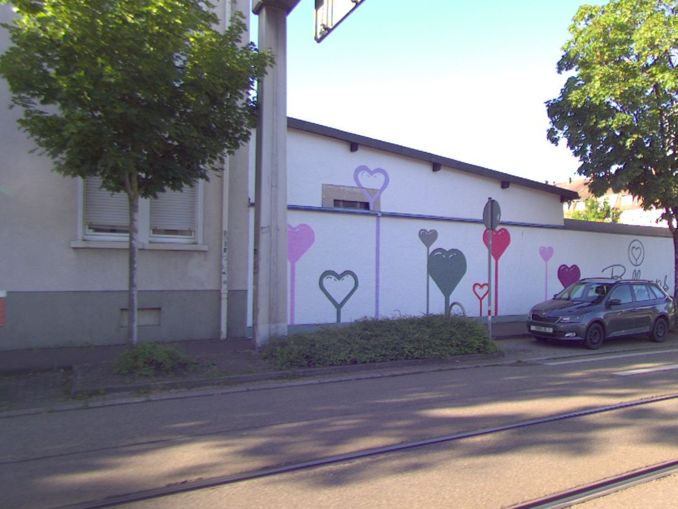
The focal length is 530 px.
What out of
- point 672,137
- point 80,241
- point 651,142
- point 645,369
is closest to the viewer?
point 645,369

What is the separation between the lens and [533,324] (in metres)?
11.8

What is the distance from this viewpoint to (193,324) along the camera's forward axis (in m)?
11.3

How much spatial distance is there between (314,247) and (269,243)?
114 inches

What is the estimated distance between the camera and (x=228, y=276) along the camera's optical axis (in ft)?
38.2

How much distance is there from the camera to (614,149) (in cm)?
1339

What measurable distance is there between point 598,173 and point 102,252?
1301 centimetres

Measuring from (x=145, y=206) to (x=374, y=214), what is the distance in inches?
205

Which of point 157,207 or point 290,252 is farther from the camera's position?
point 290,252

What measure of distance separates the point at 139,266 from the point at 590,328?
956 centimetres

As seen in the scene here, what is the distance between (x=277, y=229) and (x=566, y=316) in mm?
6515

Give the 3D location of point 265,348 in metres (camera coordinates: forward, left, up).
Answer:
(9.08, 1.22, -1.52)

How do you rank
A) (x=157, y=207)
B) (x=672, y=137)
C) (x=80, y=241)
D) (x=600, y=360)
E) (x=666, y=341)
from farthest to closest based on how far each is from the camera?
(x=672, y=137) → (x=666, y=341) → (x=157, y=207) → (x=80, y=241) → (x=600, y=360)

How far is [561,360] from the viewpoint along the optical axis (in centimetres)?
926

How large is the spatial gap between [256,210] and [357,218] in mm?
3939

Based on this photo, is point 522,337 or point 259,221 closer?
point 259,221

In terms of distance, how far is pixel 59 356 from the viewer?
9011mm

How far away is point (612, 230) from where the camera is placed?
17248mm

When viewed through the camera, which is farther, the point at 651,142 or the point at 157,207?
the point at 651,142

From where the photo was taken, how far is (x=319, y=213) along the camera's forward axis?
1258cm

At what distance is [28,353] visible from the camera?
9400 millimetres

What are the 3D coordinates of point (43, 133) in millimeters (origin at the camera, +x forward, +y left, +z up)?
(8613, 4514, 1788)

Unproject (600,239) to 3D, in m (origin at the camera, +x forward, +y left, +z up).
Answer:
(16.93, -8.61, 0.48)
